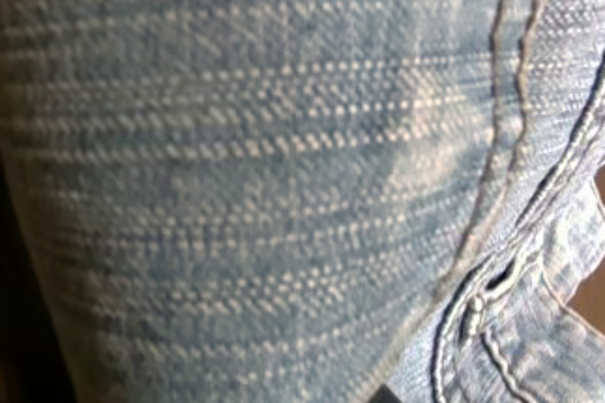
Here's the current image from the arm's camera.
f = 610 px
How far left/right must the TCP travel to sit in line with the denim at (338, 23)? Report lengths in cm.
right by 1.0
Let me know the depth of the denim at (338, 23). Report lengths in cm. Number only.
5.2
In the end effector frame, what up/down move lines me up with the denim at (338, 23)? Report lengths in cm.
up by 5.9
